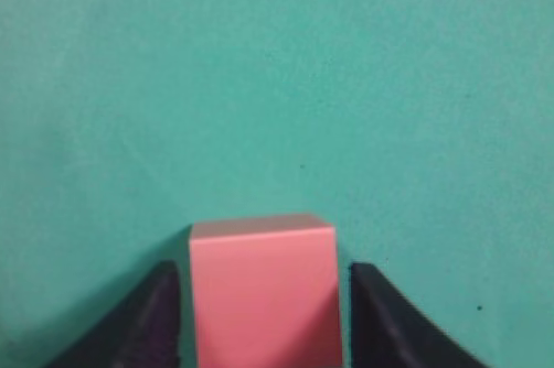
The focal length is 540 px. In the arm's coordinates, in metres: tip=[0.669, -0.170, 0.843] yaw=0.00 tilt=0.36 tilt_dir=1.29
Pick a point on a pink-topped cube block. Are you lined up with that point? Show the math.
Pink-topped cube block: pixel (265, 296)
Where the gripper would land: (262, 263)
Offset right in the picture: about 0.000 m
Offset up in the picture: about -0.006 m
Picture right, in the arm's axes = (cos(yaw), sin(yaw)) = (cos(0.00), sin(0.00)) = (1.000, 0.000)
Picture up, in the arm's axes = (-sin(yaw), cos(yaw)) = (0.000, 1.000)
Move = offset right * picture right + offset up * picture up = 0.000 * (1.000, 0.000) + (-0.006) * (0.000, 1.000) = (0.000, -0.006) m
Target = tip + move = (0.669, -0.170) + (0.000, -0.006) = (0.669, -0.176) m
Distance to move = sqrt(0.000^2 + (-0.006)^2) = 0.006 m
Lined up (within 0.02 m)? 0.006 < 0.02, so yes
